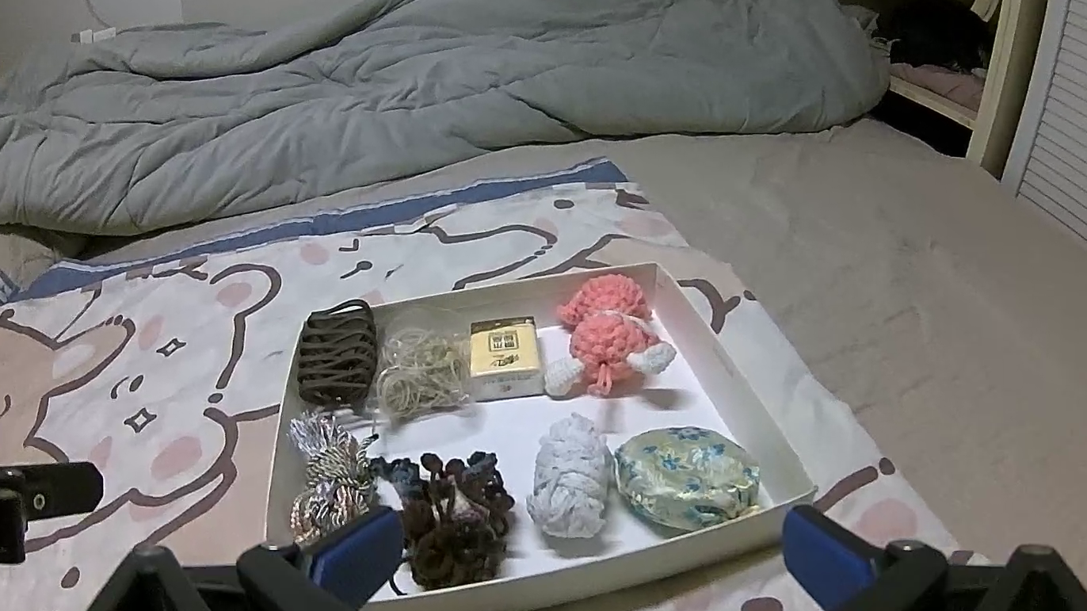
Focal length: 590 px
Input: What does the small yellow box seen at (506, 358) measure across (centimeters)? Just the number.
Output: 5.5
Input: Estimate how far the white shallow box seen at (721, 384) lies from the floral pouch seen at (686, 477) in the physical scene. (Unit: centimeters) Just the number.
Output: 10.7
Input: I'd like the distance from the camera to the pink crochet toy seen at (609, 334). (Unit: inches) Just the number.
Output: 17.1
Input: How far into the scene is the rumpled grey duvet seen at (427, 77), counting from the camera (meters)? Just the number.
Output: 0.809
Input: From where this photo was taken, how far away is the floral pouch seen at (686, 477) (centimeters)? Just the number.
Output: 34.7
